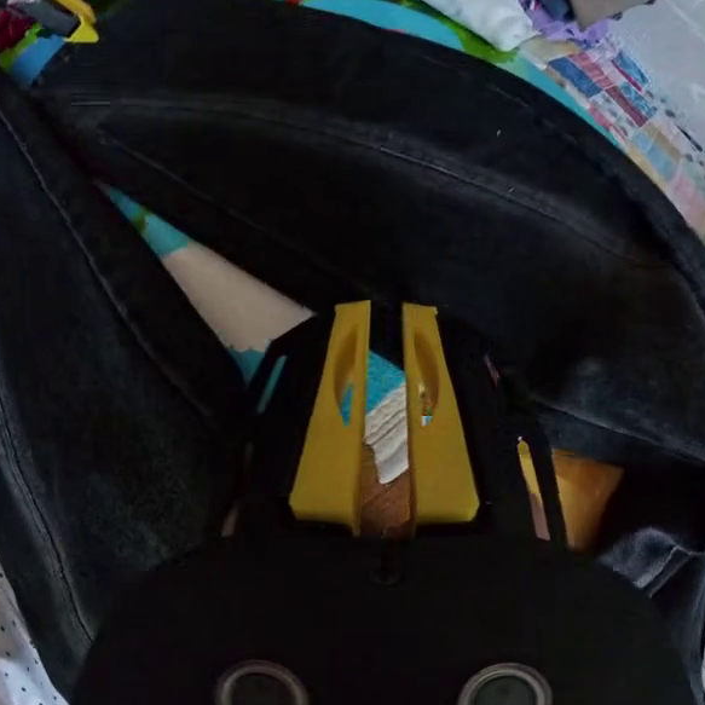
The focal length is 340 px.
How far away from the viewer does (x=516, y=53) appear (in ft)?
1.238

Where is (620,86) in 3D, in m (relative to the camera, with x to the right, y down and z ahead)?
(0.582, -0.561, 0.437)

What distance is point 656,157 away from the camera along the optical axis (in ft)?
1.276

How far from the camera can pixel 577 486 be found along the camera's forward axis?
229mm

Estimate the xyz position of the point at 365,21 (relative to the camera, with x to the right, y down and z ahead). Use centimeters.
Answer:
(0.9, -47.3, 34.0)

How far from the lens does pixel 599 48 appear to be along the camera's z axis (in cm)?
44.7

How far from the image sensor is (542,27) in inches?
13.16

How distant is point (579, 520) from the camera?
22.2cm

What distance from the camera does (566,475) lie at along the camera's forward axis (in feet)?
0.762

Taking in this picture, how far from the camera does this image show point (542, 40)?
40.4 cm

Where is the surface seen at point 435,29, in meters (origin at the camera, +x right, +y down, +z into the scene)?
(0.121, -0.492, 0.359)

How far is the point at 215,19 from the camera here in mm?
300
